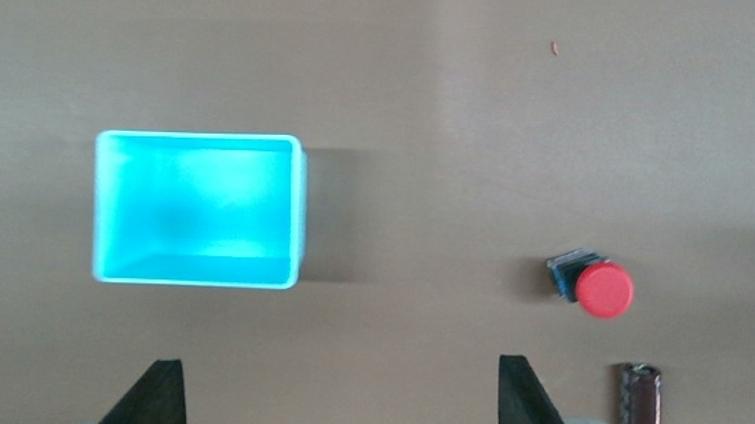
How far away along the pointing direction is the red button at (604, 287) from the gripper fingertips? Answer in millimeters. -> 197
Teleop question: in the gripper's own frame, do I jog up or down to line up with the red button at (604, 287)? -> down
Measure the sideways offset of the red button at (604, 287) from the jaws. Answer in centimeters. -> 16.5 right
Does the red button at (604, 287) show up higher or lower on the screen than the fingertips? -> higher
